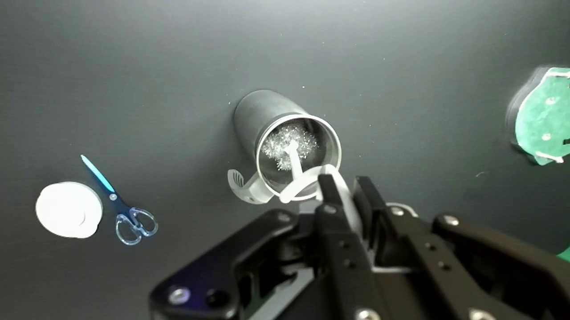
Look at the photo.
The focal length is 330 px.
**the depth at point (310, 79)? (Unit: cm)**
Roughly 53.0 cm.

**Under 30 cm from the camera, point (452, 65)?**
No.

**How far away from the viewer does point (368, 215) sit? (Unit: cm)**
Roughly 14.1 cm.

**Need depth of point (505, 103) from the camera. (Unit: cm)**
Roughly 62.4 cm.

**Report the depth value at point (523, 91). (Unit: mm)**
Roughly 619 mm.

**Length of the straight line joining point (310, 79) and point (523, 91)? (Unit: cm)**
Roughly 41.9 cm.

